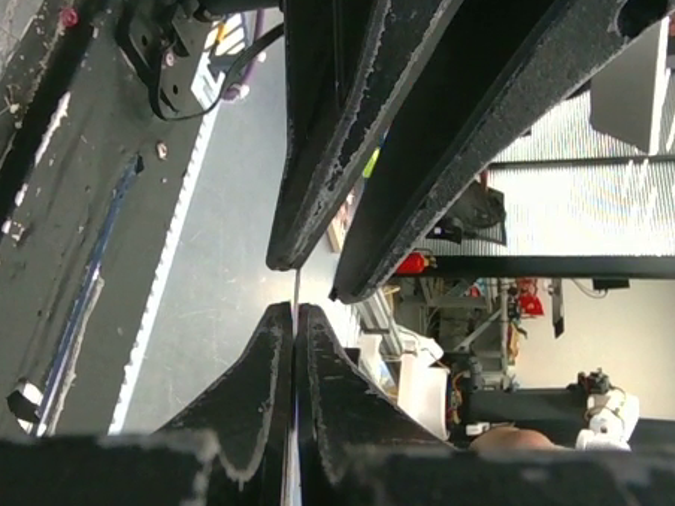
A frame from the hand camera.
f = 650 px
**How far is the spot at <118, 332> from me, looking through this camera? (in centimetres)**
34.7

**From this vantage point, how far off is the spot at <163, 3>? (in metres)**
0.378

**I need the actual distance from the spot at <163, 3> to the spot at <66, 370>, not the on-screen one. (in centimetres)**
22.1

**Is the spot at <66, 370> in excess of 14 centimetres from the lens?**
yes

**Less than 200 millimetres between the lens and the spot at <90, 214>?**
no

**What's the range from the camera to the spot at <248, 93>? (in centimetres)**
51.7

